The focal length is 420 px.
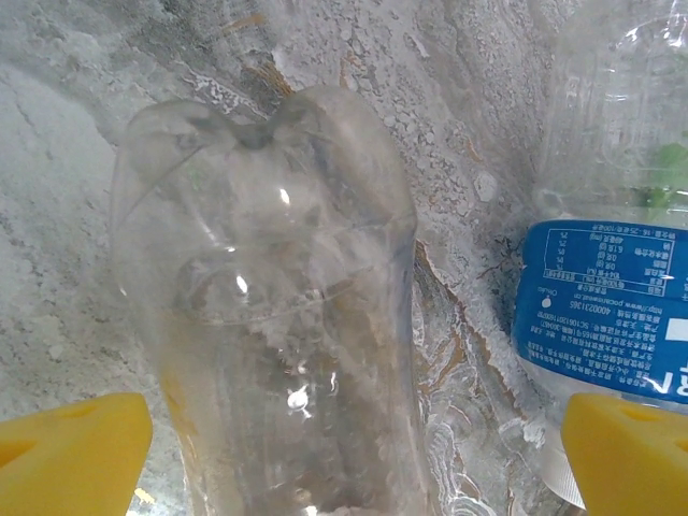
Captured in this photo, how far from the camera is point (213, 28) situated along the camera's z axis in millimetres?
112

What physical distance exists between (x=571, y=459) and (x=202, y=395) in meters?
0.093

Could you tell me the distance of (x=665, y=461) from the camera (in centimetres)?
6.4

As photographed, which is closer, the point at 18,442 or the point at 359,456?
the point at 18,442

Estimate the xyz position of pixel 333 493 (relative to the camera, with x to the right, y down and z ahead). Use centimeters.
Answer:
(-0.5, 7.7, 13.7)

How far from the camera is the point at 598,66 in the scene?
0.173 meters

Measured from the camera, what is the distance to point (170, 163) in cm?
10.9

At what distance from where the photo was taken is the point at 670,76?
0.193m

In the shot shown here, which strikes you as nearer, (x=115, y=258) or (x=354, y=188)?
(x=115, y=258)

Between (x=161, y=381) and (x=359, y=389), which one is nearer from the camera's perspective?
(x=161, y=381)

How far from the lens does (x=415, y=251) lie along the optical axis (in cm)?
14.3

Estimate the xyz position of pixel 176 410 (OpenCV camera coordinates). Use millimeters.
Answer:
(-47, 41, 115)

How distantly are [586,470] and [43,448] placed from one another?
0.099 meters

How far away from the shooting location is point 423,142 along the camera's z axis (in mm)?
141

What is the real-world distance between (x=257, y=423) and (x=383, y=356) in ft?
0.147

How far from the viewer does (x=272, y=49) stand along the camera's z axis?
0.389 ft

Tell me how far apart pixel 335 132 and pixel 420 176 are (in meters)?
0.033

